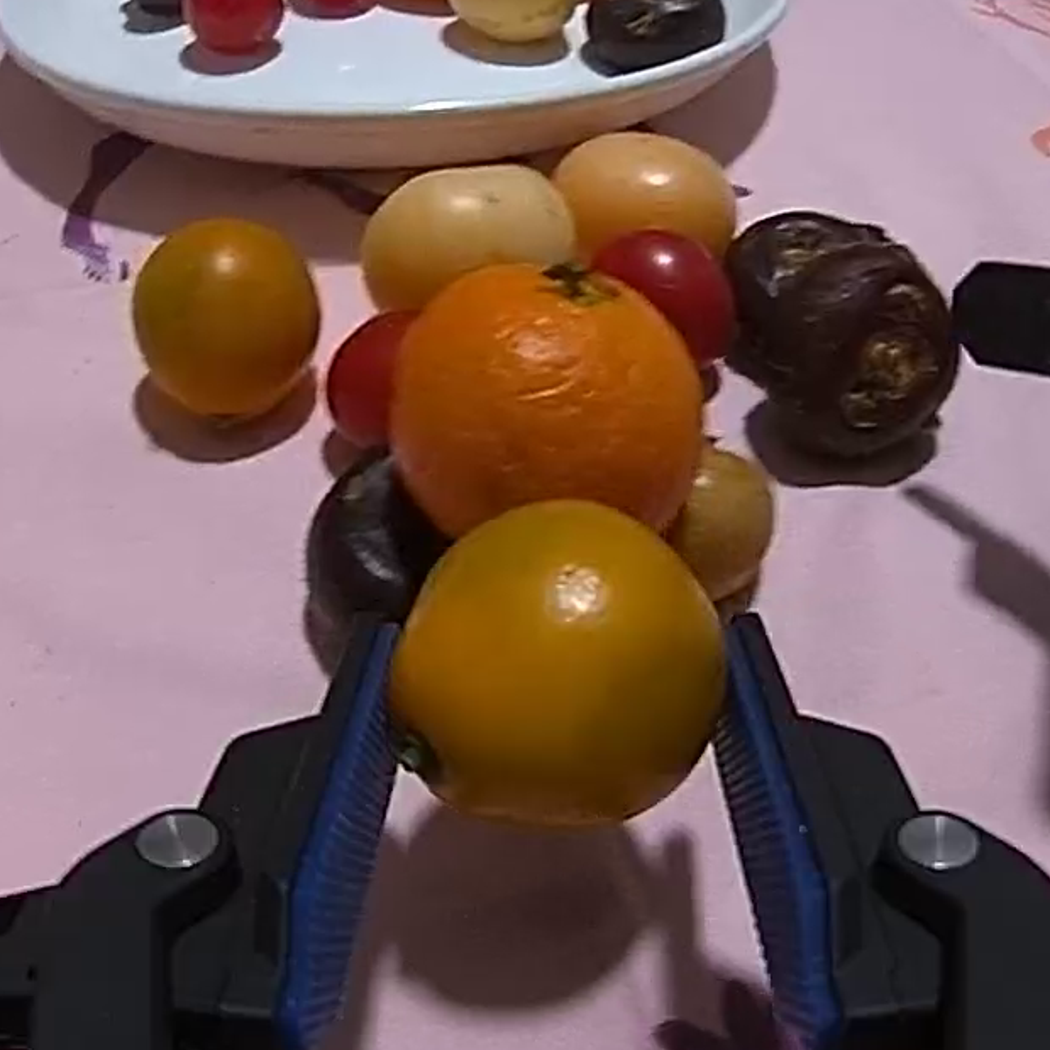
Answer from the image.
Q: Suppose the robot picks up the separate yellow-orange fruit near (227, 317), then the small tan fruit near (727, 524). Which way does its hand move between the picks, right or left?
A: Right.
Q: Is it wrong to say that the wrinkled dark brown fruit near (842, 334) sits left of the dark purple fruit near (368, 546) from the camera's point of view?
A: Yes.
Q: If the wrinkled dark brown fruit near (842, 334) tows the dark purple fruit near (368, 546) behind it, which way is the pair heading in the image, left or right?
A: Right.
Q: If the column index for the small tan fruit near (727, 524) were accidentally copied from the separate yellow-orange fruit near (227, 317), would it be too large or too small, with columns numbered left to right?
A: Too small.
